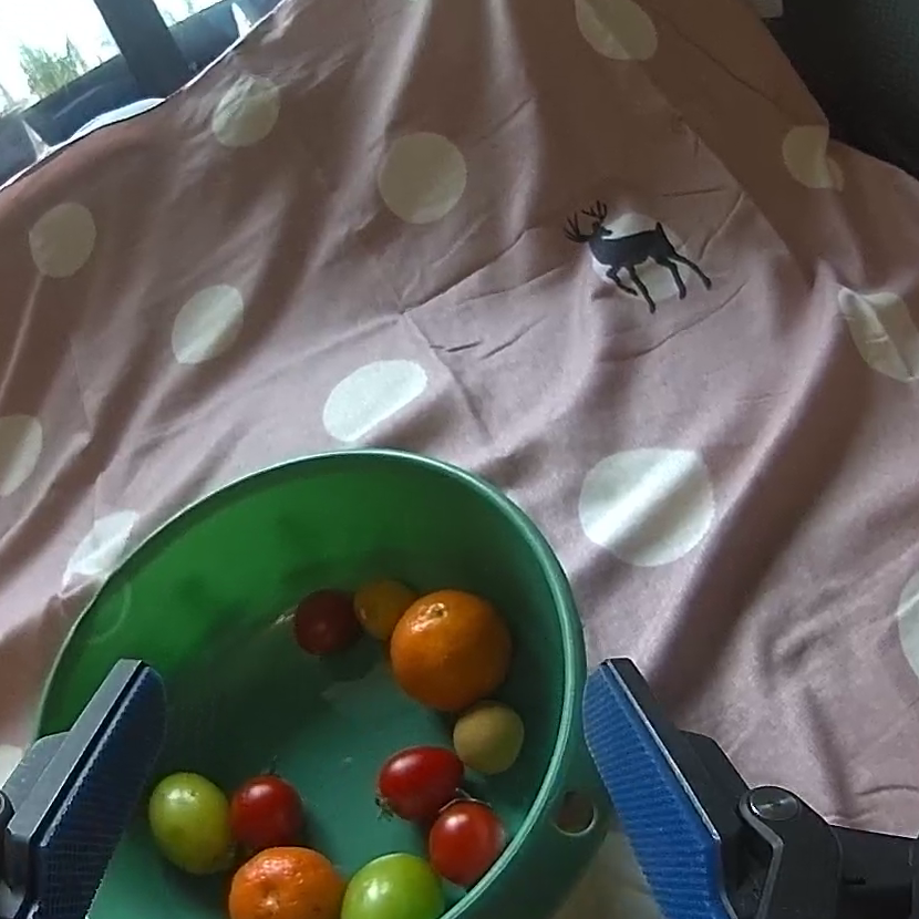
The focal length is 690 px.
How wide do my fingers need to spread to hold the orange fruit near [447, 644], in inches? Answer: about 1.8 in
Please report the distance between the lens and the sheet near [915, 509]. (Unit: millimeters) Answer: about 239 mm
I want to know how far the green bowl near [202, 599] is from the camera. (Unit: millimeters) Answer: about 300 mm
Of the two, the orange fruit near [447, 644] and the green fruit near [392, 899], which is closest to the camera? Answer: the green fruit
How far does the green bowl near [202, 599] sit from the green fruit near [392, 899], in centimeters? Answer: about 16.2 cm
